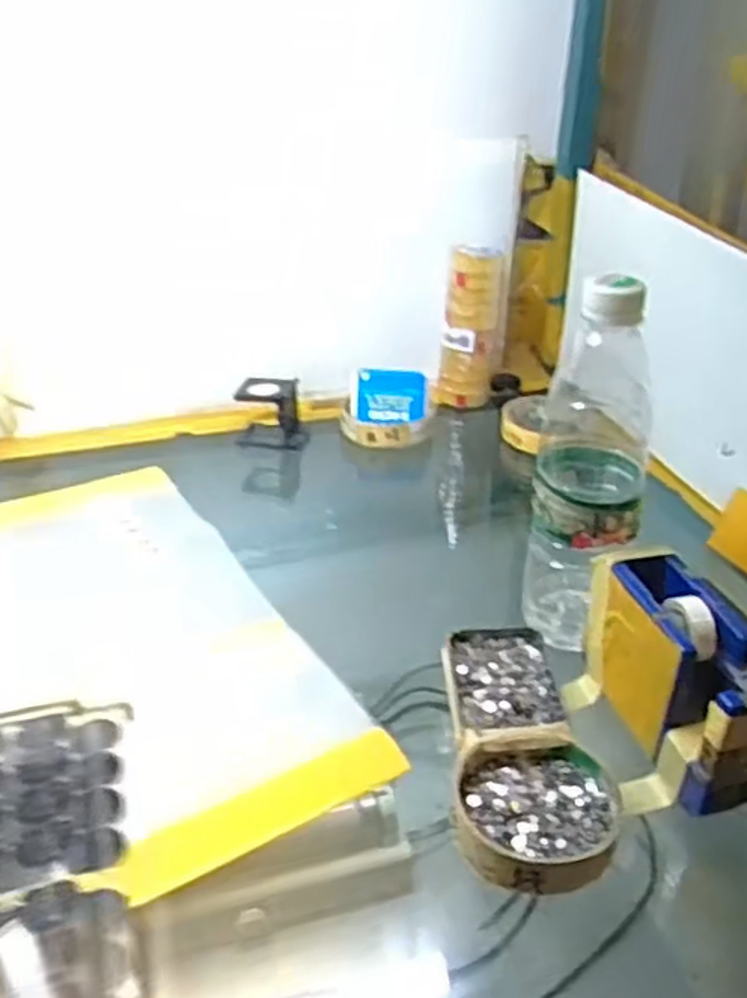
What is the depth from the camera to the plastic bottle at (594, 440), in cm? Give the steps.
Edges: (615, 273), (568, 651)
Actual size parallel to the image plane ≈ 22.0 cm
Size in pixels = √((615 − 568)² + (651 − 273)²) = 381 px
Focal length ≈ 890 px
Depth = focal length × actual size / size in pixels = 890 × 22.0 / 381 = 51.4 cm
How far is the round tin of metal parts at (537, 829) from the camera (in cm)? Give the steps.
Edges: (454, 819), (620, 819)
Actual size parallel to the image plane ≈ 8.0 cm
Size in pixels = 620 − 454 = 166 px
Depth = focal length × actual size / size in pixels = 890 × 8.0 / 166 = 42.9 cm
